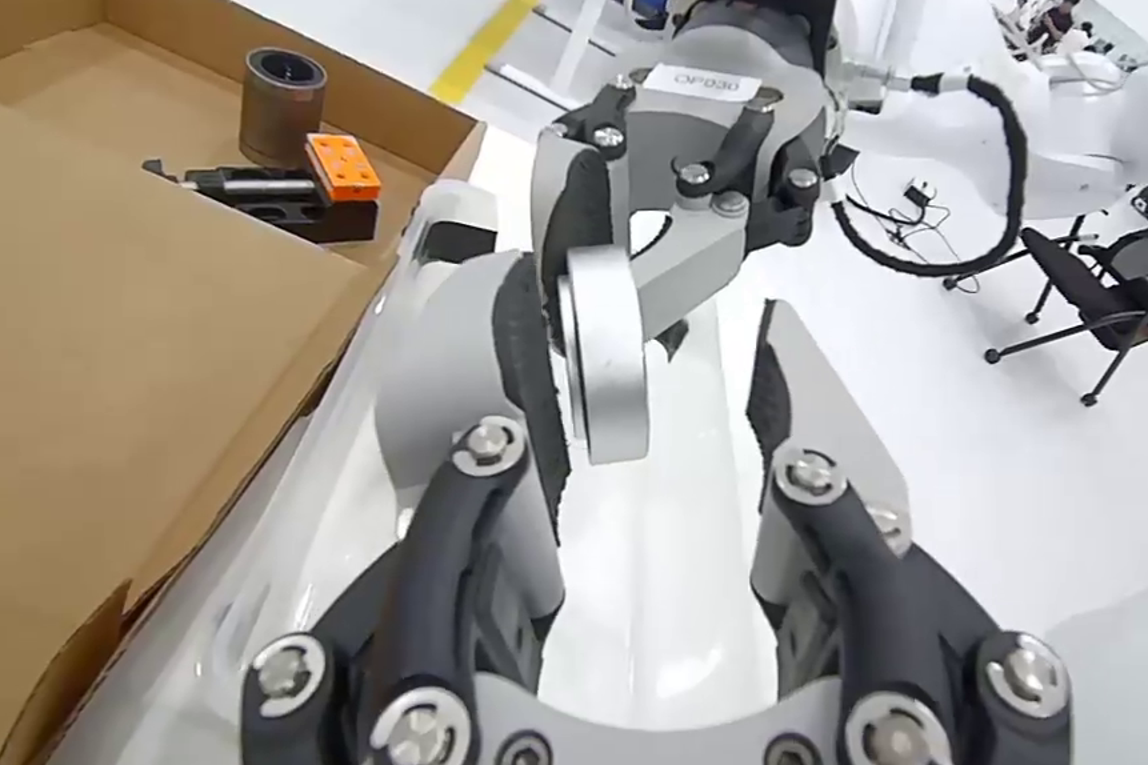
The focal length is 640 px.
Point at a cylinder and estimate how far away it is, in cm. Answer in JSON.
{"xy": [286, 84], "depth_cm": 42.5}
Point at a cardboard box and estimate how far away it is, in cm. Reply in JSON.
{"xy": [72, 352], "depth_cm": 25.3}
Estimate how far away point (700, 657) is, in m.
0.36
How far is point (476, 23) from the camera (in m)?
2.42
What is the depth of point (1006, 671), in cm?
7.0
